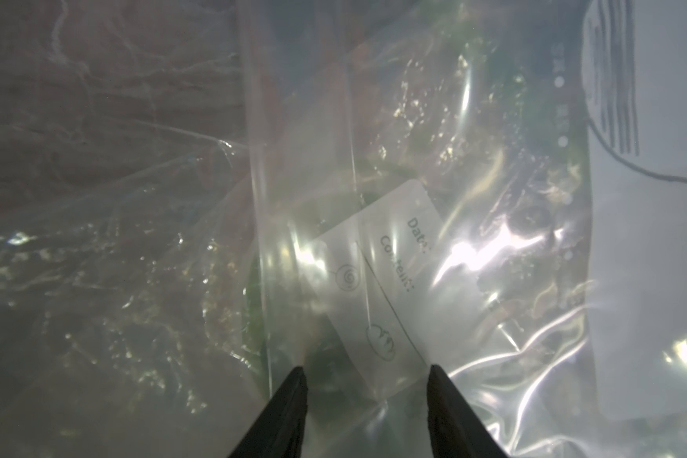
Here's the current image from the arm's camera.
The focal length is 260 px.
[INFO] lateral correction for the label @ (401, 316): right
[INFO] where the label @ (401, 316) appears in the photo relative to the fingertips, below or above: above
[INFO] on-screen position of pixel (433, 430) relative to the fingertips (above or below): below
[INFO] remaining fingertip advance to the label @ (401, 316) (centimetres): 1.5
